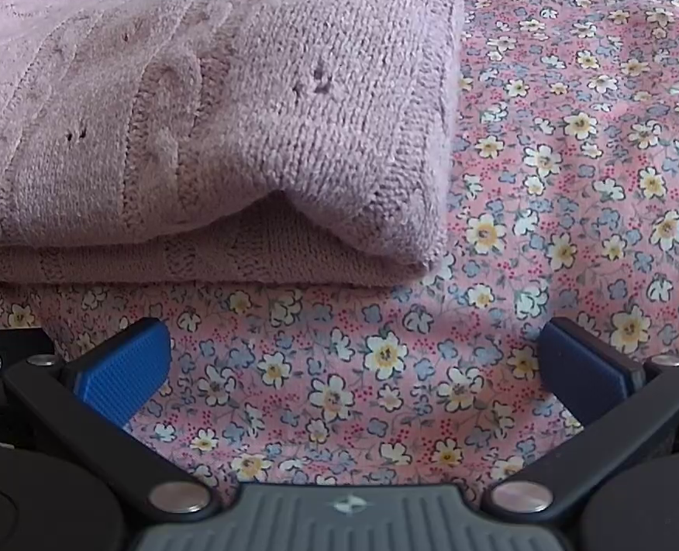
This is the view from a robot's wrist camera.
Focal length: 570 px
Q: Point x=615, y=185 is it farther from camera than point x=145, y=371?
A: yes
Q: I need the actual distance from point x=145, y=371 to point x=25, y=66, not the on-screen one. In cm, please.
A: 14.8 cm
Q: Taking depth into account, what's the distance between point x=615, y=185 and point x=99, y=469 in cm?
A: 14.9 cm
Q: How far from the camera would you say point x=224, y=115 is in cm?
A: 13.1 cm
